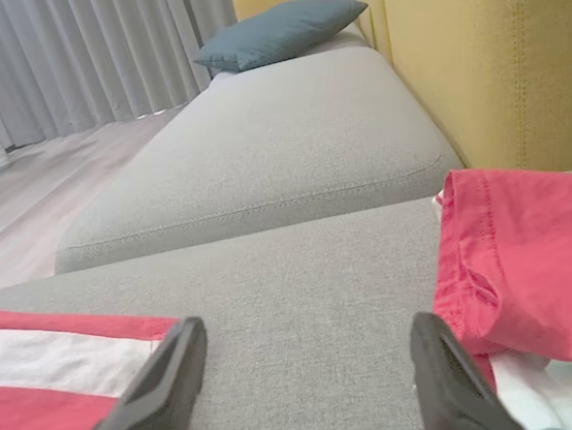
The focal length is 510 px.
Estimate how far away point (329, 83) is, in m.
1.020
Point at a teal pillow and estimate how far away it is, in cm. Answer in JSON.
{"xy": [271, 36], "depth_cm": 156.1}
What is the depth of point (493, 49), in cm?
50.0
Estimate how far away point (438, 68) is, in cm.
73.8
